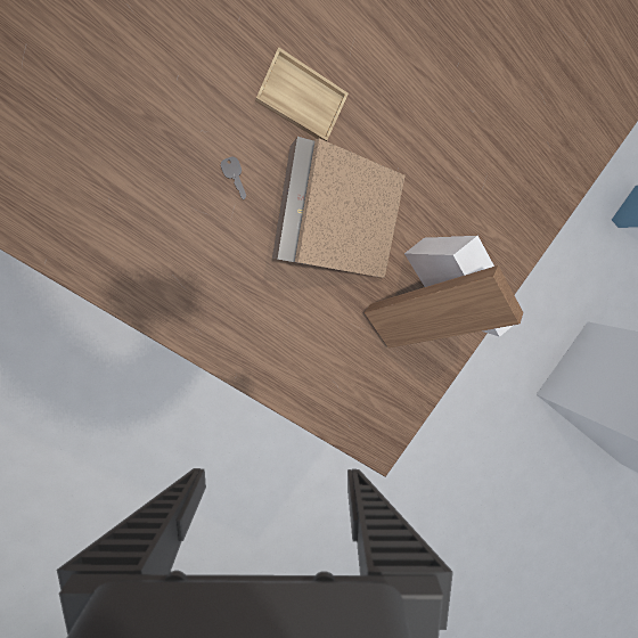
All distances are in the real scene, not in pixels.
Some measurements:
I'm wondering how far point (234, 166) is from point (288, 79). 0.109m
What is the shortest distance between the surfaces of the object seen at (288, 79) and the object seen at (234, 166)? 0.062m
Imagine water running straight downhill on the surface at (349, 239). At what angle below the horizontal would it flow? 21 deg
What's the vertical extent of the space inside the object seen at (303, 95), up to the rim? 0.008m
